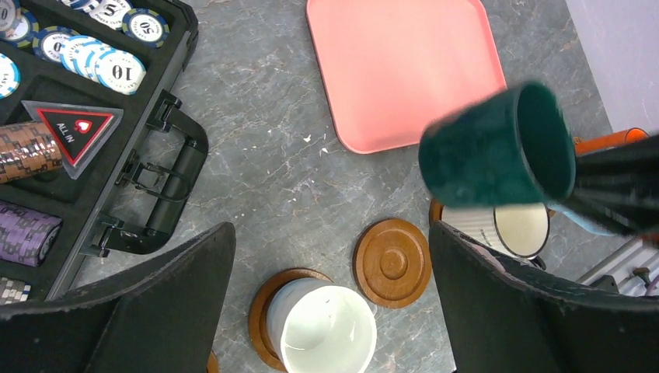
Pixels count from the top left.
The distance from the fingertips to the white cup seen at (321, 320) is 25.9 centimeters.
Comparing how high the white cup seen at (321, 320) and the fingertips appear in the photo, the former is lower.
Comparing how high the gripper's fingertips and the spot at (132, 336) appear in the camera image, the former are higher.
